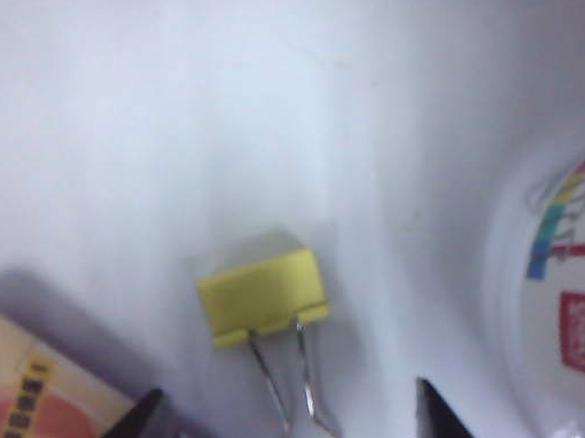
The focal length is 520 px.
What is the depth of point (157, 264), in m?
0.119
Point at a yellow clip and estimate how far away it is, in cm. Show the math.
Position in the image: (260, 297)
Opposite edges: (207, 314), (320, 281)
Size in the image = sqrt((320 - 207)^2 + (314 - 281)^2) = 118 px
Physical size ≈ 2.5 cm
Depth = focal length * physical size / size in the image = 520 * 2.5 / 118 = 11.0 cm
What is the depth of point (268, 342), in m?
0.119
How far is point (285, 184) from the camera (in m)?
0.125
